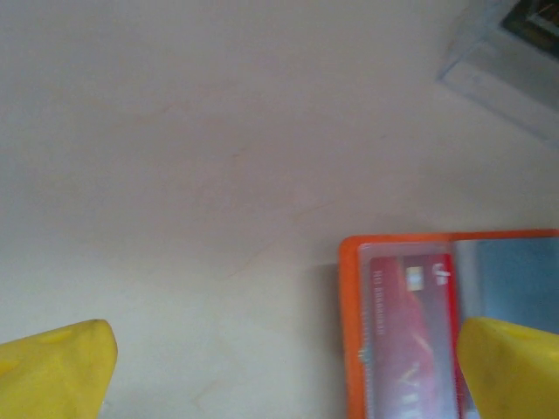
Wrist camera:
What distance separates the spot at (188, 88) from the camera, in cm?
The spot at (188, 88) sits about 17.7 centimeters away.
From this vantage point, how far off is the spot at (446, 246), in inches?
6.8 inches or so.
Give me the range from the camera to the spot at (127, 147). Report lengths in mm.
Its depth is about 169 millimeters.
